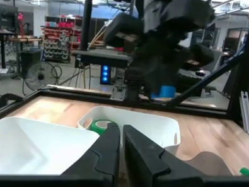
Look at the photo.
Query: Distance of the spot at <154, 129> from camera < 300 millimetres? Answer yes or no.
Result: no
Query: Tell me: the white tray @ <145, 124> or the spot at <177, 57>, which is nearer the camera?
Result: the spot at <177, 57>
Query: Q: distance between the spot at <43, 108> and the white tray @ <145, 124>, in millimeters?
Result: 327 millimetres
Query: Find the depth of the spot at <11, 53>. [millimeters]
Result: 3673 millimetres
Query: From where this photo was taken, how far away is the spot at <43, 108>, in millimeters?
Result: 617 millimetres
Query: The spot at <231, 158> is how far from the camera, in millimeters?
Result: 465 millimetres
